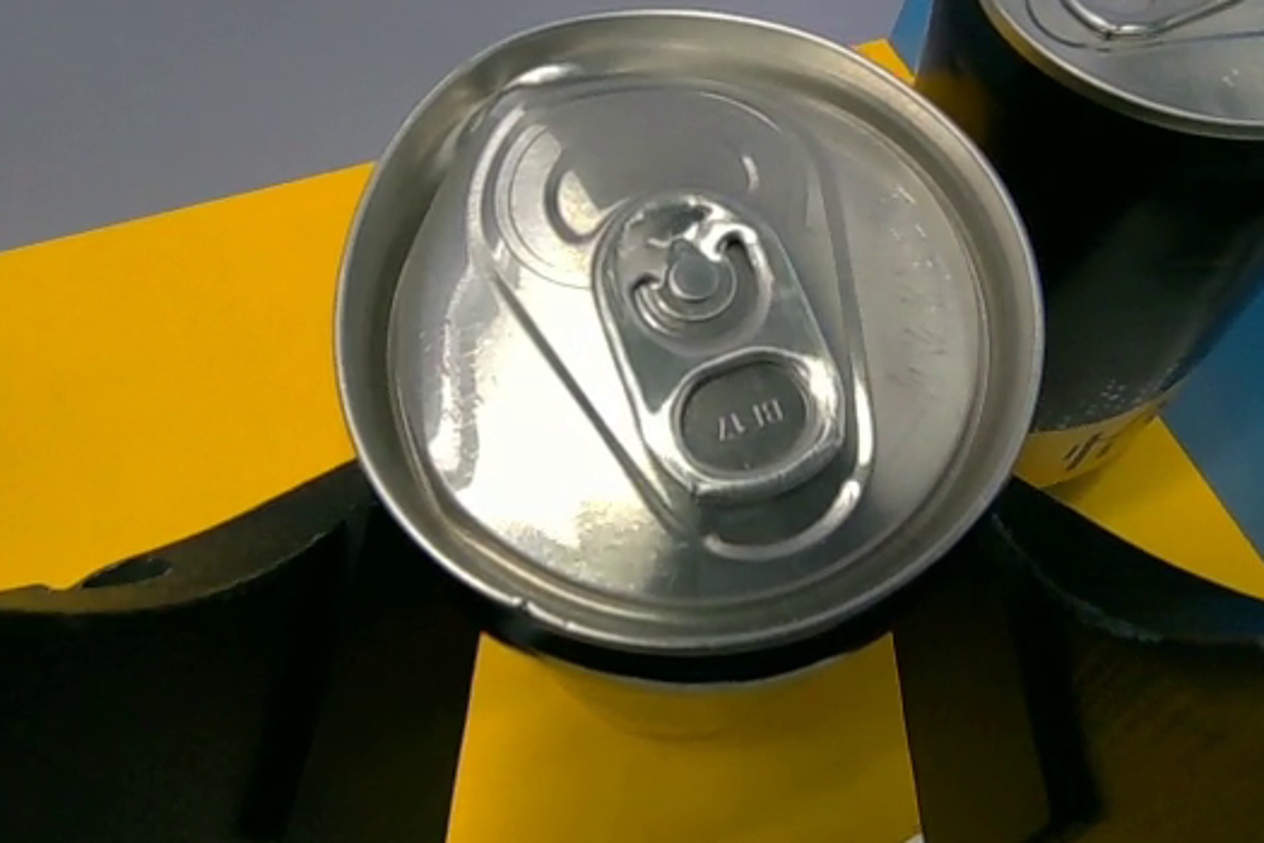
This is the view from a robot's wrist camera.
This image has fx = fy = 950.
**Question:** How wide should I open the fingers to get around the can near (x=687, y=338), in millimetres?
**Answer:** 70mm

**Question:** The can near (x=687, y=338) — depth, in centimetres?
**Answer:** 9cm

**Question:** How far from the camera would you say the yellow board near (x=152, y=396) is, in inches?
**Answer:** 8in

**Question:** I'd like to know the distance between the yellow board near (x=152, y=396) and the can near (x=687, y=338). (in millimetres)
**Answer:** 166mm

